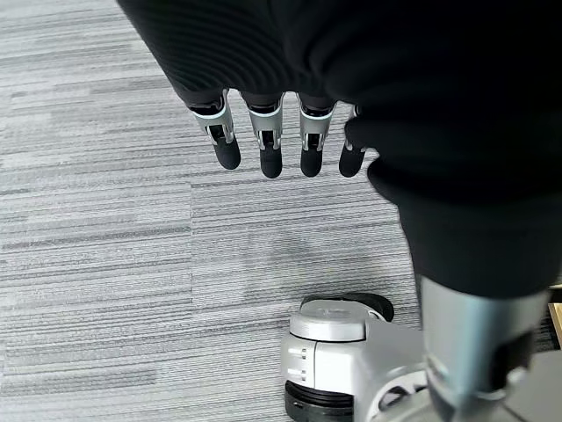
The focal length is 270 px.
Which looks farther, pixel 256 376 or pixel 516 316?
pixel 256 376

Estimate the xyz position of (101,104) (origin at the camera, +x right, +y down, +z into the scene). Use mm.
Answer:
(-382, -253, 566)

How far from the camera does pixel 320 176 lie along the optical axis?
0.55 meters

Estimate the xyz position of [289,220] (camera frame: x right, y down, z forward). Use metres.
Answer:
(0.005, -0.013, 0.529)

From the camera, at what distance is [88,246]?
0.51m

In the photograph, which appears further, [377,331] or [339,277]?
[339,277]

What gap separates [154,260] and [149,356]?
6.45 inches

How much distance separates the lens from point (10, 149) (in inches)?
21.22

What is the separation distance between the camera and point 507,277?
0.07 metres

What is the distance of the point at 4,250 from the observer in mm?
502

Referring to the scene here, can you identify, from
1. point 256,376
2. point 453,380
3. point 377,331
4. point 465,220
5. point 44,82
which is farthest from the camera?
point 44,82

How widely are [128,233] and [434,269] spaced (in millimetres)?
549

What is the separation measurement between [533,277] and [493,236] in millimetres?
18

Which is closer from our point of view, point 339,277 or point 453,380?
point 453,380

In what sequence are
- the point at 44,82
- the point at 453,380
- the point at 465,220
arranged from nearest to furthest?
the point at 465,220, the point at 453,380, the point at 44,82

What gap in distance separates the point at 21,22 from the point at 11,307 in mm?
628

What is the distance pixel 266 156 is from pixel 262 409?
448 millimetres

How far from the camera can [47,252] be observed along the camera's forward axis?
1.650 ft

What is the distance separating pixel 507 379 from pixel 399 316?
44.5cm

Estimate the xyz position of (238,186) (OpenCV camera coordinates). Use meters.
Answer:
(-0.096, -0.079, 0.540)

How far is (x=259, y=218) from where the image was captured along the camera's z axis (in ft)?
1.73

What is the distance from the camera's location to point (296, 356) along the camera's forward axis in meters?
0.27

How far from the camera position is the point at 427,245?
0.247 ft
